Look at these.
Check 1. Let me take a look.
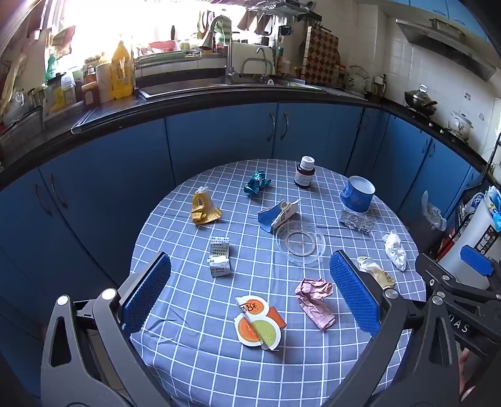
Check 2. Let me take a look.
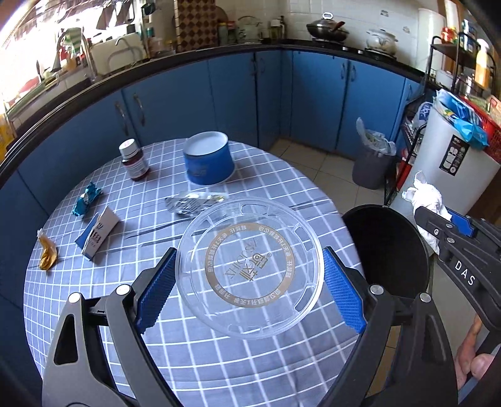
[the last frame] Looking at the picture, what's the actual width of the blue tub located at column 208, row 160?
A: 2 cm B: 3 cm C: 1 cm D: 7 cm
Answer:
D
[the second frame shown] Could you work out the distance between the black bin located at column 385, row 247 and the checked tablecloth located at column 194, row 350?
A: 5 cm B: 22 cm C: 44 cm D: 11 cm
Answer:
C
